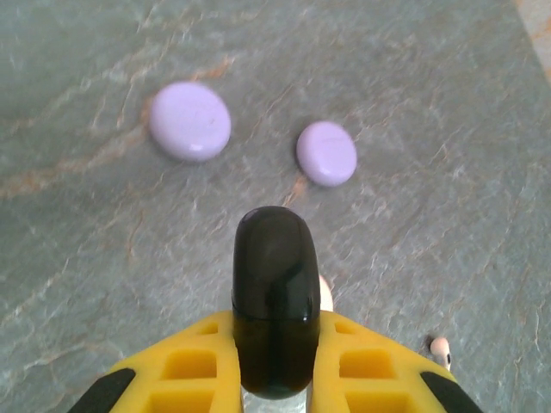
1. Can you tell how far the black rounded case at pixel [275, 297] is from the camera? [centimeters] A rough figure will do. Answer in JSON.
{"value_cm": 7}
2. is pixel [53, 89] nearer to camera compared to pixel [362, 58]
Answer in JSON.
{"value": true}
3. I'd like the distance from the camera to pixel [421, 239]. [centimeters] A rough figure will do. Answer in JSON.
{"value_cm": 30}
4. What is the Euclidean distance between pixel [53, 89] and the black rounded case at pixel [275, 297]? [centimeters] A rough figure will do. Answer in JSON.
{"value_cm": 19}
